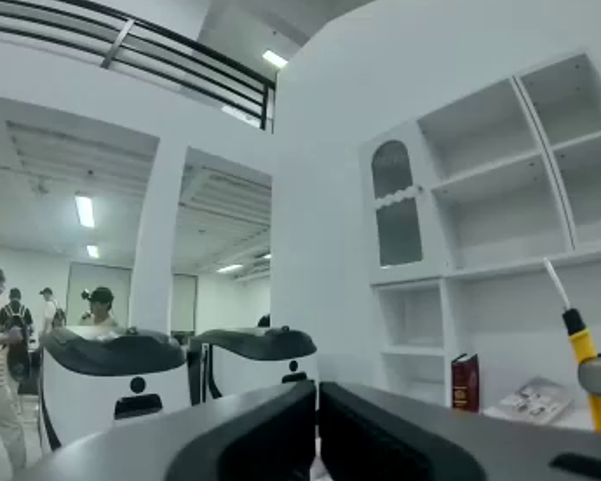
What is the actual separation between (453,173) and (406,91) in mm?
636

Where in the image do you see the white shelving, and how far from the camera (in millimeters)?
[526,192], 792 millimeters

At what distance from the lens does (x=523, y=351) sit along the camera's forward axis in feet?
2.320

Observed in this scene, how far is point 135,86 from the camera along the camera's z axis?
1720mm

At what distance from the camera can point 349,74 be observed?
181.0 centimetres

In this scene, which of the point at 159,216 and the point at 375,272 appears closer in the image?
the point at 375,272

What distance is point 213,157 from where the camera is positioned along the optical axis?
2110 millimetres

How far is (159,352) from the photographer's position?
853 millimetres

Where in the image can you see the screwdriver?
(577, 338)

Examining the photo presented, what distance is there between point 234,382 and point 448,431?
120.2cm

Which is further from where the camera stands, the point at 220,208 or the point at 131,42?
the point at 220,208

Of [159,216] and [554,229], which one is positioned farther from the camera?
[159,216]

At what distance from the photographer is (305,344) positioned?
1.266 meters

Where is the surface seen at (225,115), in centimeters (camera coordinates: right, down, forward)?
(-68.0, -112.4, 223.1)

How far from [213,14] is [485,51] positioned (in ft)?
12.763

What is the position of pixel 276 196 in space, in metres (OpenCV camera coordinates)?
(-0.218, -0.397, 2.331)

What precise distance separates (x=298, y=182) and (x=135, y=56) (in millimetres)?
2017

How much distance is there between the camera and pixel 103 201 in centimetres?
324.8

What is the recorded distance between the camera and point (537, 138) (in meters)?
0.611
